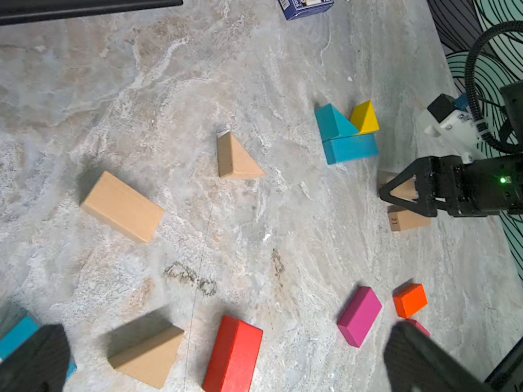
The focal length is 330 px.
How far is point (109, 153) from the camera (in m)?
0.292
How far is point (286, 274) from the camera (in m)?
0.354
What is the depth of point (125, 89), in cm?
31.2
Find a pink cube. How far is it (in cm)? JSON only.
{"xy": [358, 319], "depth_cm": 37.0}
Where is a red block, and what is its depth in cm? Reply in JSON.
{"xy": [231, 367], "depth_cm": 27.3}
